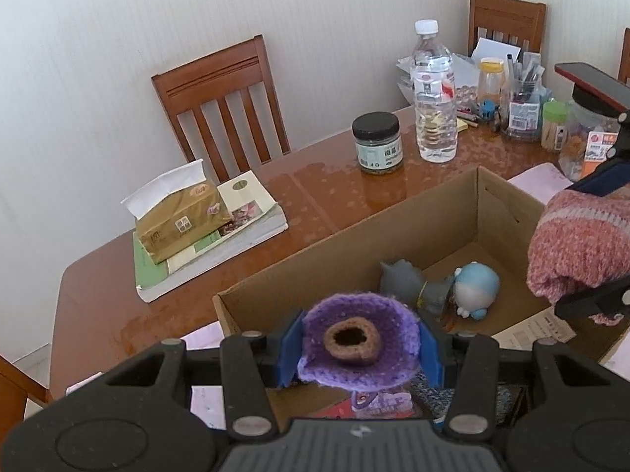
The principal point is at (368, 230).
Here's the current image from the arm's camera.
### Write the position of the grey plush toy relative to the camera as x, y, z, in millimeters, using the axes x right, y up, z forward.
(41, -49, 344)

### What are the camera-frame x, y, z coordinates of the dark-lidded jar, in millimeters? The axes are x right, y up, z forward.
(24, 143, 515)

